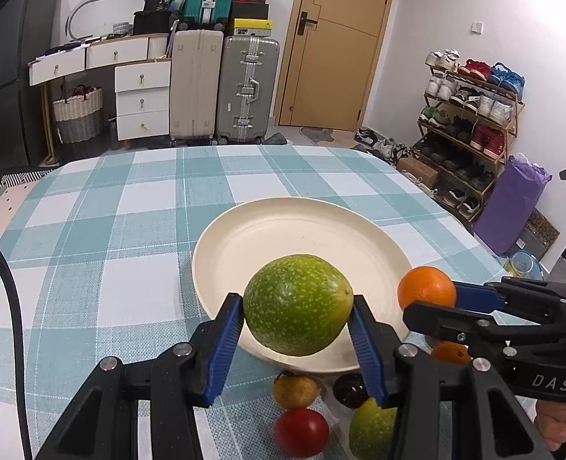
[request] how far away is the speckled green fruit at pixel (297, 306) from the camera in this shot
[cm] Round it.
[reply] 9 centimeters.
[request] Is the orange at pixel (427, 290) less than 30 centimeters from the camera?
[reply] Yes.
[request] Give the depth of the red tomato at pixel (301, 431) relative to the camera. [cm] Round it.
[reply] 11 centimeters.
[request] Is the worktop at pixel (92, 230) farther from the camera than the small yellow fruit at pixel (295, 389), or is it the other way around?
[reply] The worktop.
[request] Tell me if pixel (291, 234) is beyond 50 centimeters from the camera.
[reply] No.
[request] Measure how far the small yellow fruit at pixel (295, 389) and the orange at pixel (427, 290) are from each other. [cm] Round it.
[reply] 10 centimeters.
